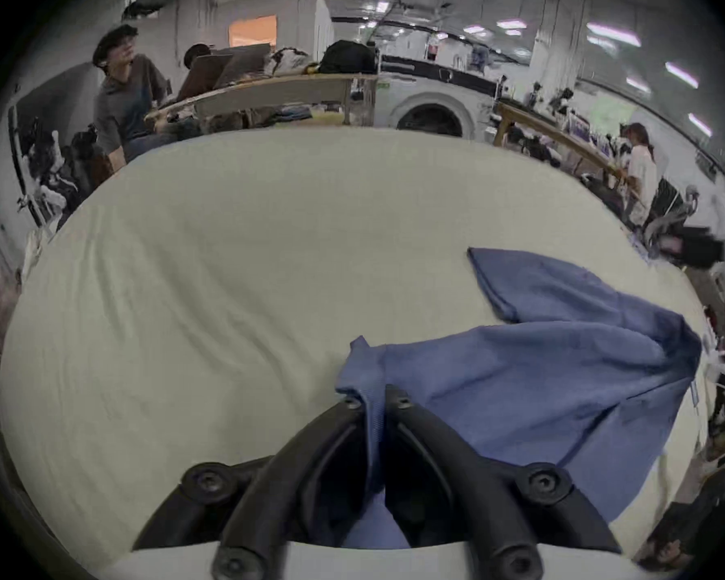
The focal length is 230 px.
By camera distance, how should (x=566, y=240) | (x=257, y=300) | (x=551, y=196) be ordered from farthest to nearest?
(x=551, y=196), (x=566, y=240), (x=257, y=300)

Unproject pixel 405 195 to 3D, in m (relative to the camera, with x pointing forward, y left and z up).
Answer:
(0.332, -0.064, 0.145)

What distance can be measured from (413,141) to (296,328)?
624mm

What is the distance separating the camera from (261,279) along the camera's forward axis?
0.211 m

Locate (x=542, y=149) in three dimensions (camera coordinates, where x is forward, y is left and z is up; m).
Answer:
(2.512, -2.887, 2.289)

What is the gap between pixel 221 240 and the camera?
0.243 metres

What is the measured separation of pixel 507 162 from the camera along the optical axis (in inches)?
22.54

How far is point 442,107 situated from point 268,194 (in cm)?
101.3

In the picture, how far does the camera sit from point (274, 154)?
1.424 feet

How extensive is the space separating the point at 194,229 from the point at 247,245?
104mm

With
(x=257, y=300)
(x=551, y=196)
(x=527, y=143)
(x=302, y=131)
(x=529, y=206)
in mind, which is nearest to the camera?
(x=257, y=300)

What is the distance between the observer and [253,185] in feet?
1.088

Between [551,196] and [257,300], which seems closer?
[257,300]

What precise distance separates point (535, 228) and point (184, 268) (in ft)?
1.700

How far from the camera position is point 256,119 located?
3.663 ft

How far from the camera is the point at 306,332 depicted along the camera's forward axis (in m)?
0.182

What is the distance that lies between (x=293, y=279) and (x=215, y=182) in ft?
1.004

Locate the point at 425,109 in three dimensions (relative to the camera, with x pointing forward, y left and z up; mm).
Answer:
(834, -284, 842)

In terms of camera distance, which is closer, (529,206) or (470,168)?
(529,206)

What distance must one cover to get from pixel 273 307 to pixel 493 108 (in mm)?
1317

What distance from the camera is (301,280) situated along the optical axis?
0.703 feet

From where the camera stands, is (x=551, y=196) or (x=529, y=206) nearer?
(x=529, y=206)

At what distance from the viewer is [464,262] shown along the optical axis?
0.805ft
